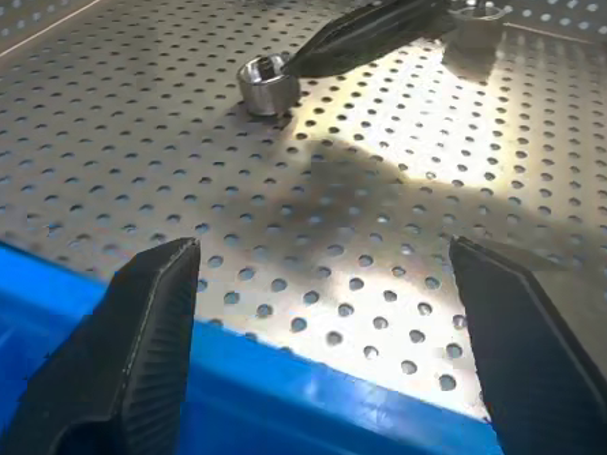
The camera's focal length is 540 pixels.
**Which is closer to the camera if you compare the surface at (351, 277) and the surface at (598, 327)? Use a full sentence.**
Out of the surface at (351, 277) and the surface at (598, 327), closest to the camera is the surface at (598, 327).

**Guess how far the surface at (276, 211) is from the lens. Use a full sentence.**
Measured from the camera, the surface at (276, 211) is 26.1 centimetres away.

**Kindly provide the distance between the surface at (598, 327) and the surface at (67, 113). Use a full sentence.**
The distance of the surface at (598, 327) from the surface at (67, 113) is about 30.0 centimetres.

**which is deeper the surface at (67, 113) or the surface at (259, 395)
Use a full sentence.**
Between the surface at (67, 113) and the surface at (259, 395), the object deeper in the scene is the surface at (67, 113).

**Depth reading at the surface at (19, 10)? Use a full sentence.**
From the lens, the surface at (19, 10) is about 34.7 centimetres away.

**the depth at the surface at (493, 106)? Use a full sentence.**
The z-distance from the camera to the surface at (493, 106) is 35.3 centimetres.

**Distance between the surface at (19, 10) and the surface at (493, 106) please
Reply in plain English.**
Straight-line distance, the surface at (19, 10) to the surface at (493, 106): 32.6 centimetres.

